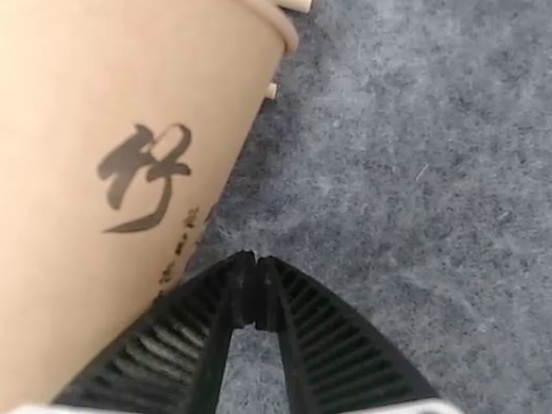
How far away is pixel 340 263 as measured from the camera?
0.138m

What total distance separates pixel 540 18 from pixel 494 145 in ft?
0.141

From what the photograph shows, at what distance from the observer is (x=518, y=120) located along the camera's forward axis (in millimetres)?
139

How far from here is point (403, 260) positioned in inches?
5.39

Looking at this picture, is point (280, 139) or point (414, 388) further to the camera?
point (280, 139)

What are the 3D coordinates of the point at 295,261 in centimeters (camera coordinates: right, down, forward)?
(0.6, 1.6, 13.8)

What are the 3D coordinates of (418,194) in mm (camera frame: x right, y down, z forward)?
(42, -4, 138)

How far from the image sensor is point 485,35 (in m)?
0.141

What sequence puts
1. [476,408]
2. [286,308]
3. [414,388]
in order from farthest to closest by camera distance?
[476,408], [286,308], [414,388]

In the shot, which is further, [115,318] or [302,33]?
[302,33]

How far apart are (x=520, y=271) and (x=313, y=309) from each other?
0.068 metres

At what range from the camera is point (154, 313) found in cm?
10.2

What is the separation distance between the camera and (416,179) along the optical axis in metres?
0.139

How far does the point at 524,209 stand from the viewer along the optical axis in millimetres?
137

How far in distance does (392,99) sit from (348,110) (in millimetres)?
14

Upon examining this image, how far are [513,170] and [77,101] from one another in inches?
4.67

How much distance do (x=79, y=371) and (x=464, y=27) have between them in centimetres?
13.6

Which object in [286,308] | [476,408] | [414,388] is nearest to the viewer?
[414,388]

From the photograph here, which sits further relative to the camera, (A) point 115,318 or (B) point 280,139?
(B) point 280,139

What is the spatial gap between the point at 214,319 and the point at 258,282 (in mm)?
24

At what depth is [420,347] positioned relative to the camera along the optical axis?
0.135 meters

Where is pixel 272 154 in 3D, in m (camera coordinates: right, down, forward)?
(-0.001, -0.016, 0.141)

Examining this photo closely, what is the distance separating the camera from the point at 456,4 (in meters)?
0.143
